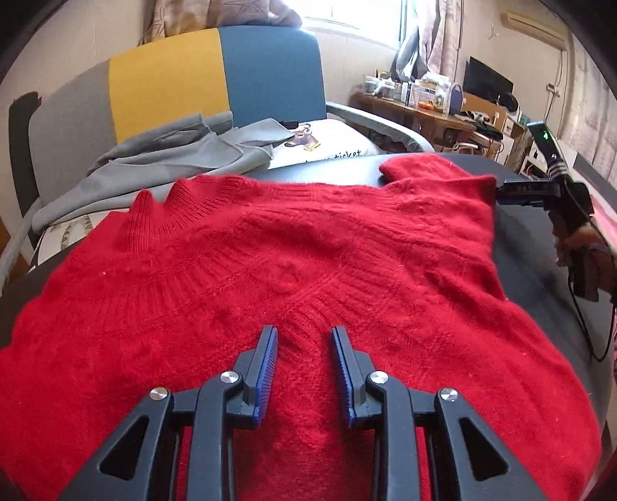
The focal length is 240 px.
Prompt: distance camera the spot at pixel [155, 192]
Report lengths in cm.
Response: I'd say 43.3 centimeters.

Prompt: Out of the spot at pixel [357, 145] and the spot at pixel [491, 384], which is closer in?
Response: The spot at pixel [491, 384] is nearer the lens.

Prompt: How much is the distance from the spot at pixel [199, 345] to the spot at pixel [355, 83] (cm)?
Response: The distance is about 142.3 centimeters.

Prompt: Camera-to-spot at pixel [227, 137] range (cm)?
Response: That's 56.5 centimeters.

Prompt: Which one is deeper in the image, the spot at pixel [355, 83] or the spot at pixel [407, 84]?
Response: The spot at pixel [355, 83] is further away.

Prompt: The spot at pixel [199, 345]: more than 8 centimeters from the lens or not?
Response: yes

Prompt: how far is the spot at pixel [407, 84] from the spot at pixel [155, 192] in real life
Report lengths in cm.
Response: I'd say 122.1 centimeters.

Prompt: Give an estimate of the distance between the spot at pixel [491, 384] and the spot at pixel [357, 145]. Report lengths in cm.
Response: Just about 69.3 centimeters.

